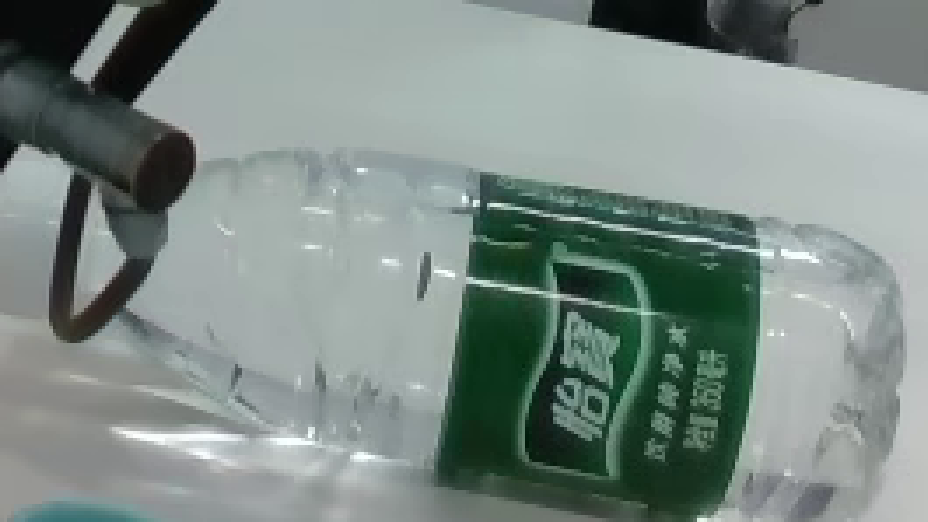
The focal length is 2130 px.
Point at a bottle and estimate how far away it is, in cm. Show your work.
Location: (467, 324)
Opposite edges: (485, 487), (538, 184)
Size in the image = √((538 - 485)² + (487 - 184)²) = 308 px
True size ≈ 6.0 cm
Distance from the camera = focal length × true size / size in the image = 2130 × 6.0 / 308 = 41.5 cm
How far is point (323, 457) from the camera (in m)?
0.43
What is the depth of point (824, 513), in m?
0.41
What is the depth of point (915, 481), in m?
0.46
